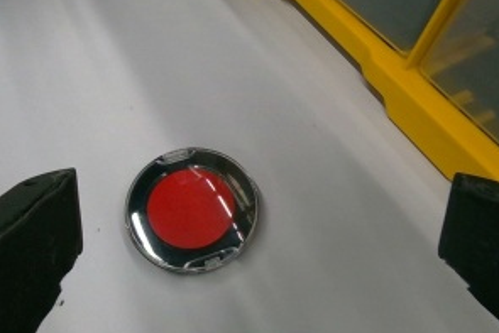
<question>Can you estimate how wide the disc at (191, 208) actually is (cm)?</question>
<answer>About 6.2 centimetres.</answer>
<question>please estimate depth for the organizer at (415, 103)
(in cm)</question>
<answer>Roughly 18.8 centimetres from the viewpoint.</answer>
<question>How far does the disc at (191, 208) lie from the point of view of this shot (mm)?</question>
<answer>Somewhere near 170 millimetres.</answer>
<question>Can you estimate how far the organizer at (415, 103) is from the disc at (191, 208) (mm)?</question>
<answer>The distance is about 126 millimetres.</answer>
